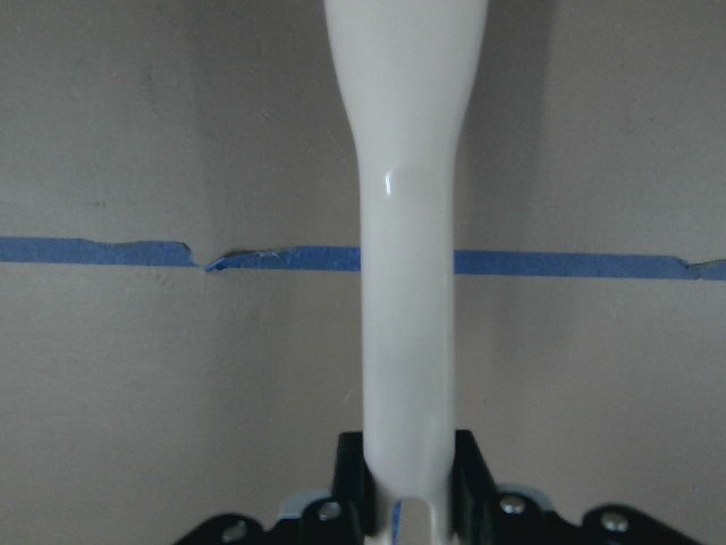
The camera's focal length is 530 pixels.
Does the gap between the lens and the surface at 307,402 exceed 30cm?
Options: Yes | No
No

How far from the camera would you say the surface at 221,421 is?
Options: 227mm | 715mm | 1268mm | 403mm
227mm

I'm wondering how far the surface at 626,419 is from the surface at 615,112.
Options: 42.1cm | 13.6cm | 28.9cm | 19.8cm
13.6cm

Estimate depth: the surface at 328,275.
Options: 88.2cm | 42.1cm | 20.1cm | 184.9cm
20.1cm

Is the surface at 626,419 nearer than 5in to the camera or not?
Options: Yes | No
No

